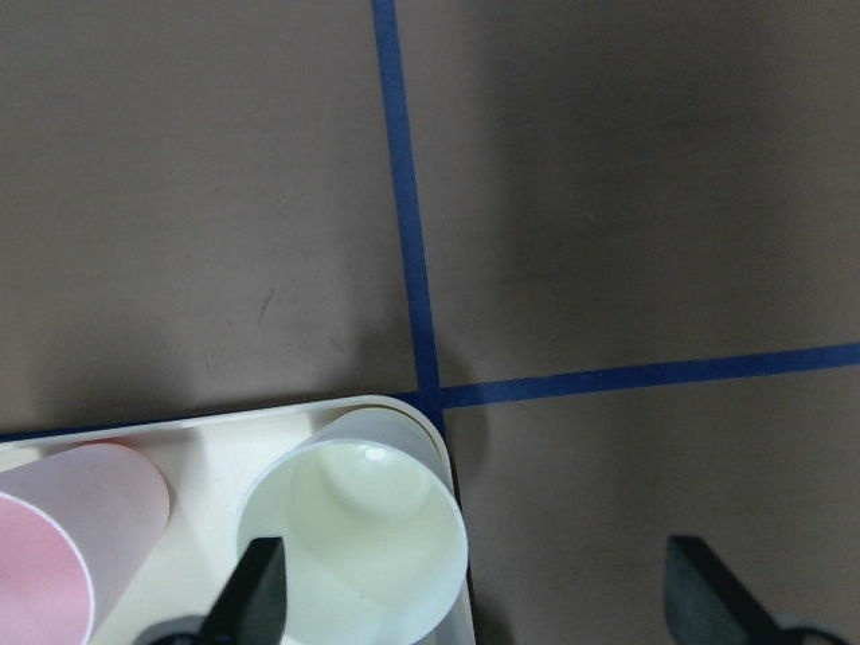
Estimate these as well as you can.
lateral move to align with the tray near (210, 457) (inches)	left by 4.4
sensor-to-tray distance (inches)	10.8
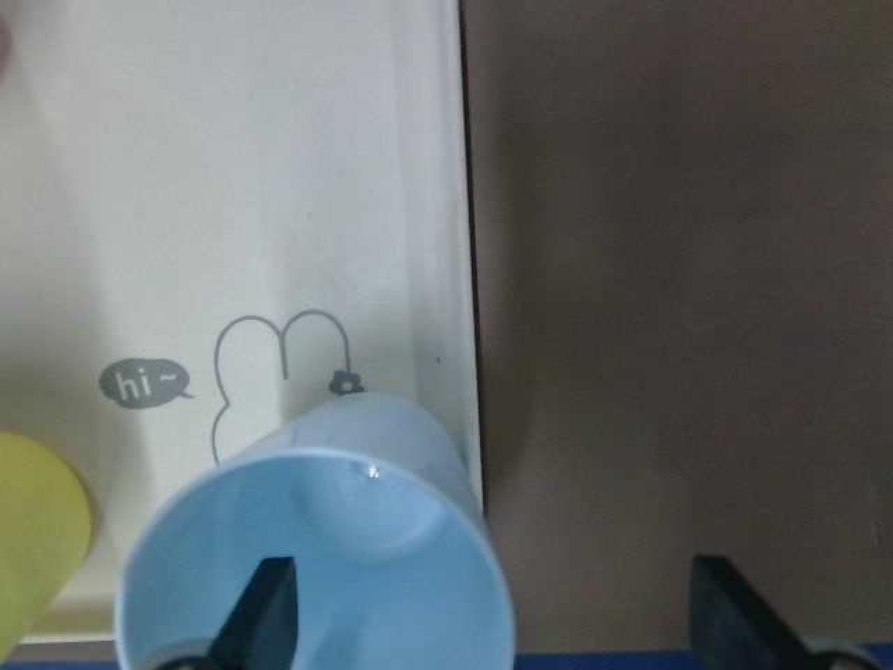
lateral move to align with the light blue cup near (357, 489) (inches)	left by 1.6
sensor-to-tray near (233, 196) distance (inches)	7.5
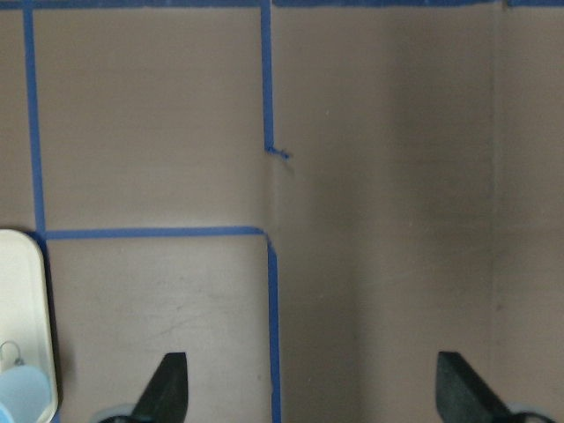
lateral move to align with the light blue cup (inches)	left by 10.7
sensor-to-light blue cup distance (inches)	16.0
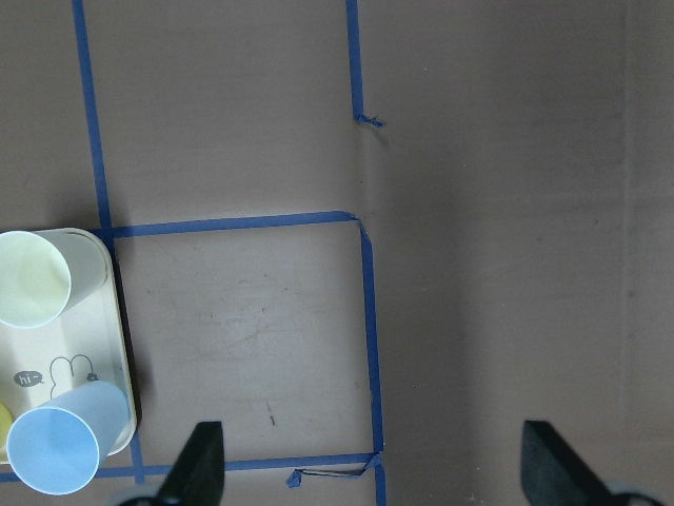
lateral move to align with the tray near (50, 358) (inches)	left by 11.6
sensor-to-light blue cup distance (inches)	17.3
